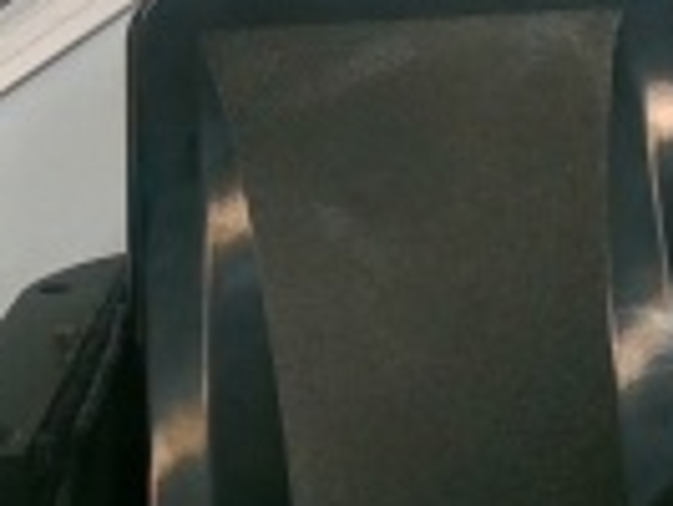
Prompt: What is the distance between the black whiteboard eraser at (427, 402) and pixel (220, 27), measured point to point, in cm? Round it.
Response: ~3 cm

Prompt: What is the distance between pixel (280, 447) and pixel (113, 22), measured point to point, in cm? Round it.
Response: ~7 cm

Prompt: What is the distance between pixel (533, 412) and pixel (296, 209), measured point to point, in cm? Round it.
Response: ~2 cm

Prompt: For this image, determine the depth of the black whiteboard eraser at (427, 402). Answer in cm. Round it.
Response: ~8 cm

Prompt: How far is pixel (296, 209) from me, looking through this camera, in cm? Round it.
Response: ~8 cm

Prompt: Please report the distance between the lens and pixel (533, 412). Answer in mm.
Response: ~75 mm

